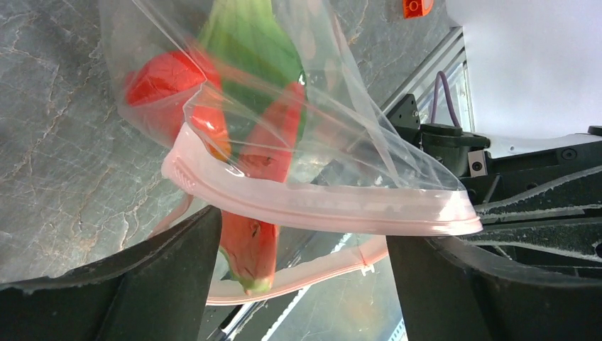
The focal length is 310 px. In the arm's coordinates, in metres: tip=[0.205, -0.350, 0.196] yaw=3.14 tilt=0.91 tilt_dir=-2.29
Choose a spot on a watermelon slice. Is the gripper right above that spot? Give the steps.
Watermelon slice: pixel (248, 241)
Where the gripper would land: (174, 156)
Error right in the picture ≈ -0.024 m, after correcting for the viewing angle (in raw pixels, the point is right of the landing spot)
Error up in the picture ≈ -0.014 m
Picture right, in the arm's axes = (cos(yaw), sin(yaw)) = (cos(3.14), sin(3.14)) = (-1.000, 0.002)
Picture up, in the arm's axes = (-sin(yaw), cos(yaw)) = (-0.002, -1.000)
Move = error right × picture right + error up × picture up = -0.024 × (-1.000, 0.002) + (-0.014) × (-0.002, -1.000) = (0.024, 0.014) m
Target = tip + move = (0.205, -0.350) + (0.024, 0.014) = (0.229, -0.336) m
Length of the move = √(0.024² + 0.014²) = 0.028 m
Lined up (within 0.02 m)? 0.028 ≥ 0.02, so no
